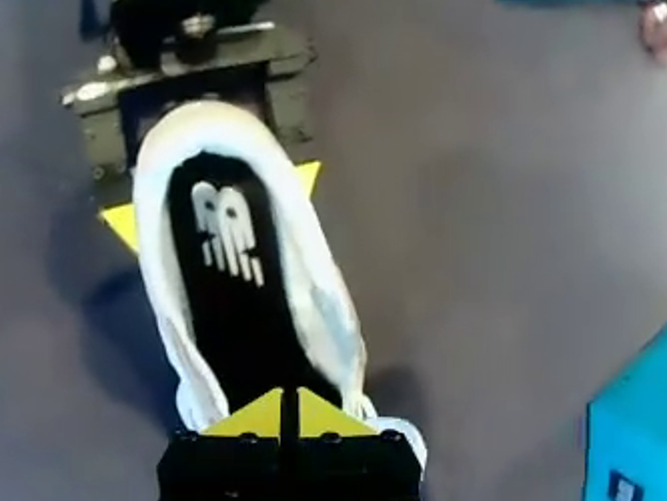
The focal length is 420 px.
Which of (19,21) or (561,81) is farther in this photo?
(561,81)

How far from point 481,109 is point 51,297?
0.340 metres

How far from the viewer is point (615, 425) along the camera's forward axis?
0.334m

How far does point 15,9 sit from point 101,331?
0.241m

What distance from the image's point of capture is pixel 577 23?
33.1cm

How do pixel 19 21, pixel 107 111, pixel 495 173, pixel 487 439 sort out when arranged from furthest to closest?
1. pixel 487 439
2. pixel 495 173
3. pixel 19 21
4. pixel 107 111

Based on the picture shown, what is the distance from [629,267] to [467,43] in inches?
11.40

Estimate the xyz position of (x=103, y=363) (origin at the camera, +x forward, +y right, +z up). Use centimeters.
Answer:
(24.3, -15.1, -7.7)

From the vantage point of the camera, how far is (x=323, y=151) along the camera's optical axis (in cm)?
27.2

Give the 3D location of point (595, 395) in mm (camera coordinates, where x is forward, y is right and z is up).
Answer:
(376, 289, -158)

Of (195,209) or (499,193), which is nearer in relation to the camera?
(195,209)

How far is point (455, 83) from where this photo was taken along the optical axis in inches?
11.60

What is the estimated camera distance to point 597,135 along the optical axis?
13.55 inches

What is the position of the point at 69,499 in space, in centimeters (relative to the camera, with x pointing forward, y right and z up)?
(24.1, -20.1, -20.1)

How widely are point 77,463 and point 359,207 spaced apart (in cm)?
28.1

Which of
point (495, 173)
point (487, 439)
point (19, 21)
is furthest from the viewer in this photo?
point (487, 439)

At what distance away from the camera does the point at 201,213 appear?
0.708ft

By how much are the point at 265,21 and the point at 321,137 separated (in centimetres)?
9.0

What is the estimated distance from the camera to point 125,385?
0.248 metres

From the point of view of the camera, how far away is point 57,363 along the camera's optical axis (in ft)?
0.765

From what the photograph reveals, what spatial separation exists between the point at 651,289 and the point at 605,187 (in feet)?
0.512

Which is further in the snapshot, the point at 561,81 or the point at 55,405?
the point at 561,81

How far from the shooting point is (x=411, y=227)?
29.4cm
